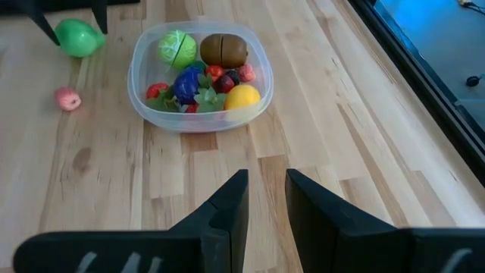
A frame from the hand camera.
### For a product photo, which of the tupperware at (198, 122) or the small pink-red fruit at (67, 99) would need the bigger light tent?
The tupperware.

### If the tupperware at (198, 122) tows the small pink-red fruit at (67, 99) behind it, which way is the pair heading in the image, right or left?
Right.

### Photographed from the same distance, which would take up fewer pixels in the image, the small pink-red fruit at (67, 99) or the tupperware at (198, 122)?
The small pink-red fruit.

### To tow the small pink-red fruit at (67, 99) farther from the tupperware at (198, 122), which way should the robot drag it, left or right?
Left.

